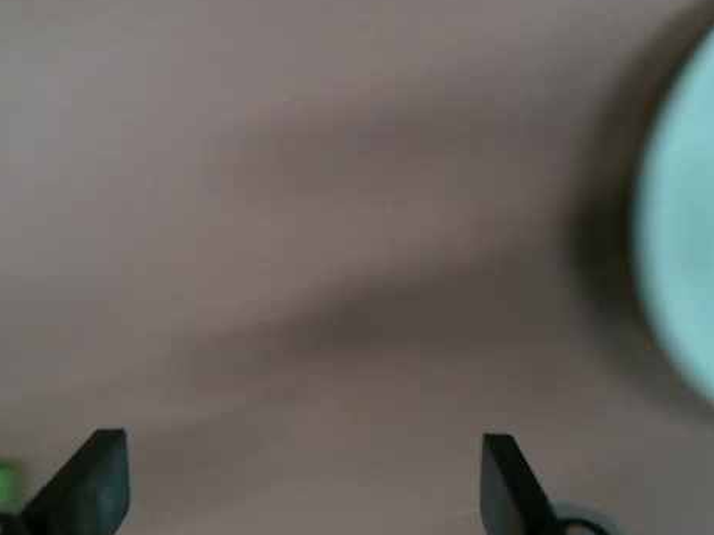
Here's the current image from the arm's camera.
Input: Measure pixel (168, 274) to pixel (372, 50), straight line. (in centimeters) A rough figure will do. Reply in plain English.
Output: Between pixel (168, 274) and pixel (372, 50), the distance is 11 centimeters.
Input: i need the depth for pixel (168, 274)
(in centimeters) A rough figure will do. Reply in plain English.
Output: The distance from the camera to pixel (168, 274) is 23 centimeters.
Input: What's the z-distance of pixel (531, 271) from the camera (centimeters)? A rough figure will do. Reply in plain English.
Output: The distance between the lens and pixel (531, 271) is 25 centimeters.
Input: Tell me by how much pixel (372, 451) is farther from the camera than pixel (372, 50). (in centimeters) A rough figure will do. Reply in plain English.
Output: The camera's distance to pixel (372, 451) is greater than its distance to pixel (372, 50) by 5 centimeters.
Input: depth from camera for pixel (161, 416)
(in centimeters) A rough figure will do. Reply in plain English.
Output: From the viewpoint of this photo, pixel (161, 416) is 25 centimeters away.
